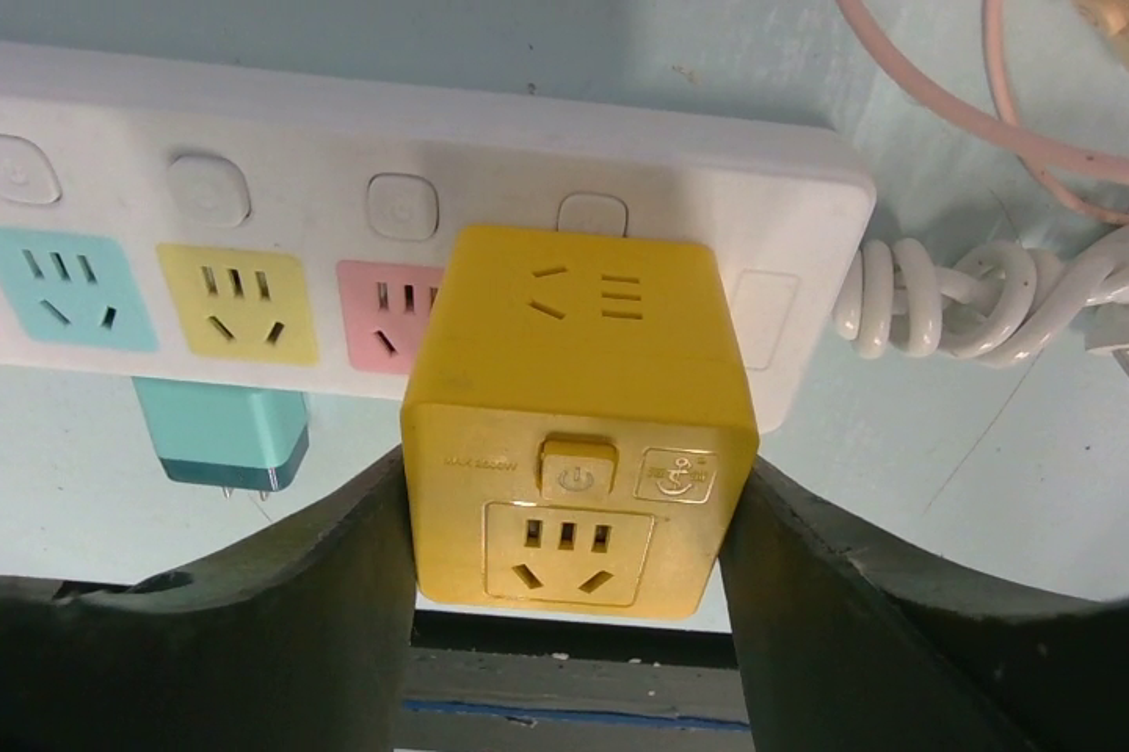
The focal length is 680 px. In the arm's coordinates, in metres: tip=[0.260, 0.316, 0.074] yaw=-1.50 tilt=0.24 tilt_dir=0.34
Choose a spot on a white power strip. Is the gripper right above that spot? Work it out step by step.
White power strip: pixel (173, 155)
Spot straight below the gripper: (570, 456)
Error right in the image ≈ -0.085 m
Error up in the image ≈ 0.056 m
Image right, in the arm's axes = (cos(yaw), sin(yaw)) = (cos(-1.50), sin(-1.50)) = (0.071, -0.997)
Image up, in the arm's axes = (-sin(yaw), cos(yaw)) = (0.997, 0.071)
Move = error right × image right + error up × image up = -0.085 × (0.071, -0.997) + 0.056 × (0.997, 0.071) = (0.050, 0.089) m
Goal = tip + move = (0.260, 0.316) + (0.050, 0.089) = (0.310, 0.405) m
Length of the move = √(0.050² + 0.089²) = 0.102 m
Lined up (within 0.02 m)? 0.102 ≥ 0.02, so no
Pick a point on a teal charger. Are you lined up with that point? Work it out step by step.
Teal charger: pixel (228, 431)
Spot straight below the gripper: (570, 456)
Error right in the image ≈ -0.103 m
Error up in the image ≈ -0.029 m, after correcting for the viewing angle (in raw pixels, the point is above the landing spot)
Image right, in the arm's axes = (cos(yaw), sin(yaw)) = (cos(-1.50), sin(-1.50)) = (0.071, -0.997)
Image up, in the arm's axes = (-sin(yaw), cos(yaw)) = (0.997, 0.071)
Move = error right × image right + error up × image up = -0.103 × (0.071, -0.997) + (-0.029) × (0.997, 0.071) = (-0.036, 0.101) m
Goal = tip + move = (0.260, 0.316) + (-0.036, 0.101) = (0.224, 0.417) m
Length of the move = √((-0.036)² + 0.101²) = 0.107 m
Lined up (within 0.02 m)? 0.107 ≥ 0.02, so no
